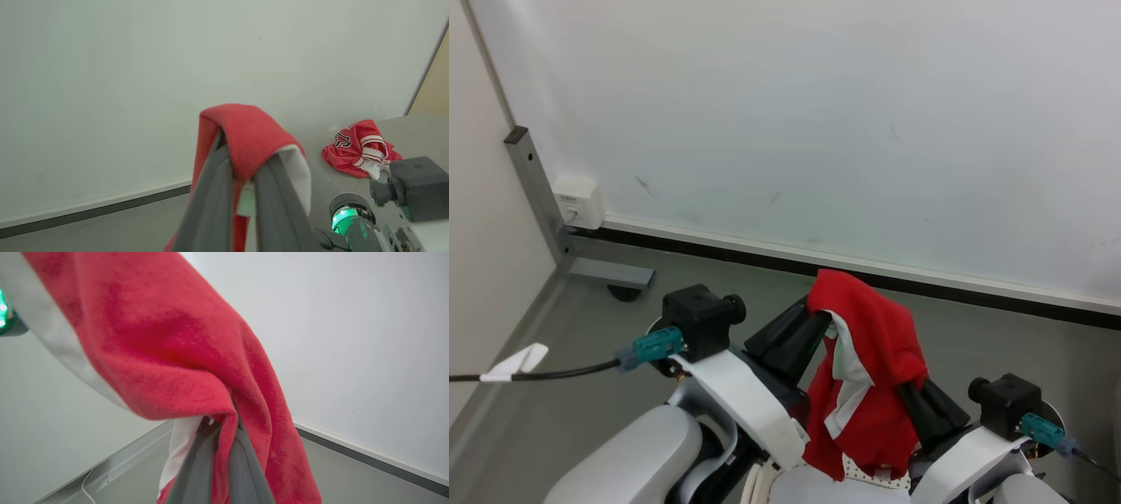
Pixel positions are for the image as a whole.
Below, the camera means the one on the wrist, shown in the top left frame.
Operator: Width of the jersey near <357, 148> please.
Robot: About 5.2 in.
Operator: How far does the camera sit from the jersey near <357, 148>?
Robot: About 21.8 in.
